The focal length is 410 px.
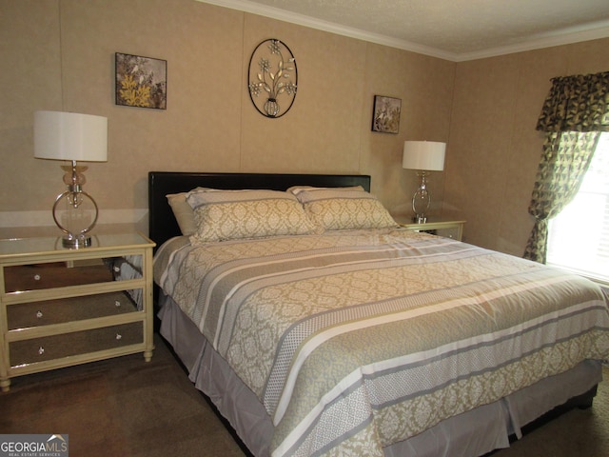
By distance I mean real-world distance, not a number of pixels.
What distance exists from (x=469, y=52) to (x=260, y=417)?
13.6ft

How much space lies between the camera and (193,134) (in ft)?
10.1

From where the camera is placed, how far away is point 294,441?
129 cm

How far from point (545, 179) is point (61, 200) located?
152 inches

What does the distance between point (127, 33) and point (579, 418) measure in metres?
3.58

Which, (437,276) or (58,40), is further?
(58,40)

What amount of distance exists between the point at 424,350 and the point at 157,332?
2095 millimetres

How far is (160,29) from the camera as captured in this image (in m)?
2.84

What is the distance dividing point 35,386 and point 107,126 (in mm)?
1522

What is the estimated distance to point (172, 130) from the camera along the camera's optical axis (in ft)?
9.84

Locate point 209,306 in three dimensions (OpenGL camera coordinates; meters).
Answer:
(-0.46, -0.38, -2.01)

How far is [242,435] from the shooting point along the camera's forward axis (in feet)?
5.98

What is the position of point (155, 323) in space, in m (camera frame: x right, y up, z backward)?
(-1.06, -0.67, -2.92)

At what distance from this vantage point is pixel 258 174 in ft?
10.8

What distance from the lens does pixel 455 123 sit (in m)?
4.56

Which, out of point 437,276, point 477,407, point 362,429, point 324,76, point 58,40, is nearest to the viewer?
point 362,429

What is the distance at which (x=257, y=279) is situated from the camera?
192 centimetres

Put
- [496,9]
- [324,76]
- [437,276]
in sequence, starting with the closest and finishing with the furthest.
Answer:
1. [437,276]
2. [496,9]
3. [324,76]

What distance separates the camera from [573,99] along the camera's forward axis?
343 centimetres

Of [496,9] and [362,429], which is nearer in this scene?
[362,429]

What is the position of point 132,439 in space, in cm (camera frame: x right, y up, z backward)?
(-79, -97, -189)

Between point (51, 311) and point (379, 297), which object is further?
point (51, 311)

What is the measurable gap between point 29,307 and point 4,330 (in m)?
0.15
